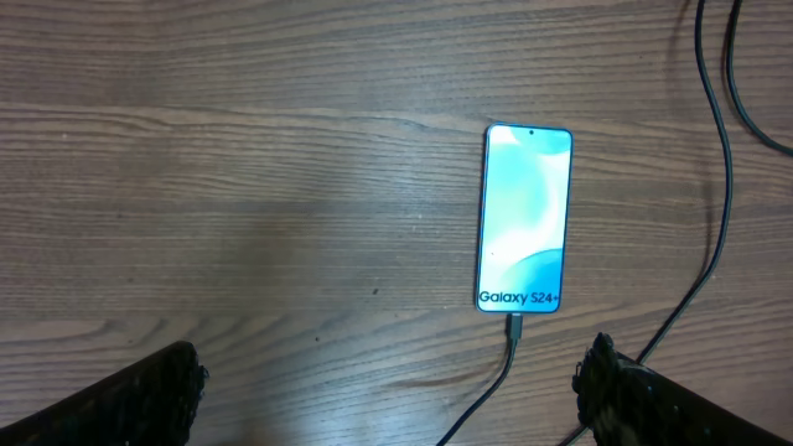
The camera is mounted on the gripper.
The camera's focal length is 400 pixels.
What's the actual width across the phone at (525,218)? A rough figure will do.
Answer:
7 centimeters
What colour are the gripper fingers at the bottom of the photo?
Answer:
The gripper fingers are black.
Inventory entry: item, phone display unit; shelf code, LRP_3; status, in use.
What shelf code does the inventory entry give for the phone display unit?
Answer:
LRP_3
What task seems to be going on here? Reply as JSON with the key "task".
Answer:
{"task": "plugging in or unplugging a cable at the end of a phone"}
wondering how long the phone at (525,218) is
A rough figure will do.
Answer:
16 centimeters
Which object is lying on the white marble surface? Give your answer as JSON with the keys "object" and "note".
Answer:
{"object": "phone", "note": "The surface is not white marble; it is brown with a wood grain."}
